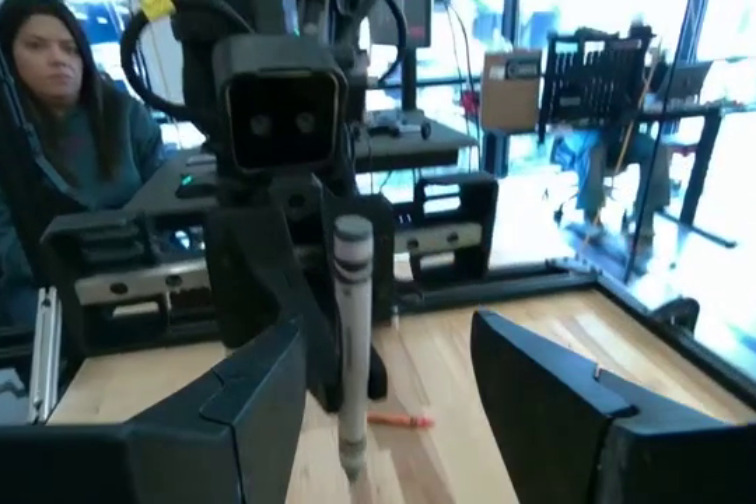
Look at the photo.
(1) Identify whether the grey crayon near (352, 322) is left or right of the gripper in the image.
Solution: left
(2) Point to the orange crayon, then give the depth in centimetres.
Solution: (396, 417), 46.8cm
